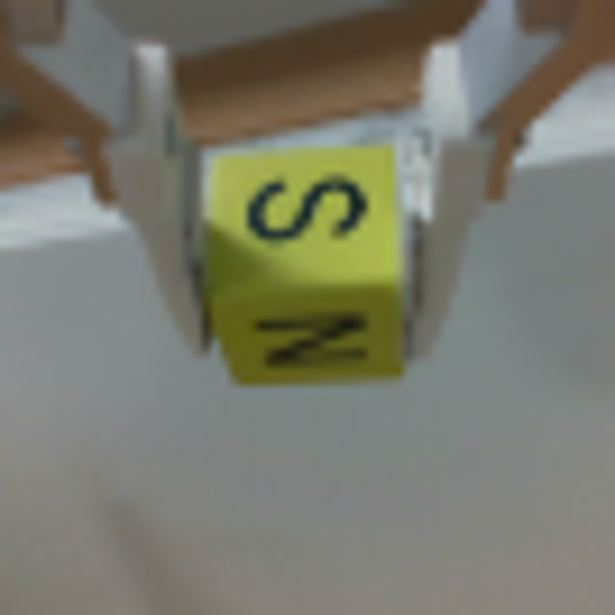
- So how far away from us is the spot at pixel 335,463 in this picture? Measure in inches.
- The camera is 14.1 in from the spot at pixel 335,463.
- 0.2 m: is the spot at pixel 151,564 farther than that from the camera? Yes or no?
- yes
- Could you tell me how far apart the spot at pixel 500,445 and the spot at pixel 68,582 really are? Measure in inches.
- That's roughly 8.4 in.
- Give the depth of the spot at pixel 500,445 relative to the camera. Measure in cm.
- The camera is 33.6 cm from the spot at pixel 500,445.
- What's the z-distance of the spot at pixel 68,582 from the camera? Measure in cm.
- I'd say 43.7 cm.
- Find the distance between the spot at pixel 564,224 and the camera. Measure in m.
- About 0.292 m.
